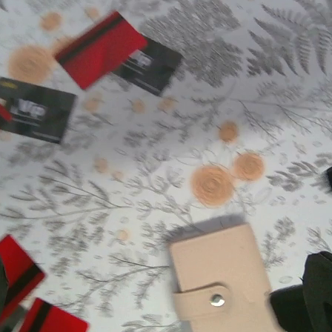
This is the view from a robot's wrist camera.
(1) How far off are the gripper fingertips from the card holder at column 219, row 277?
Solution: About 0.196 meters.
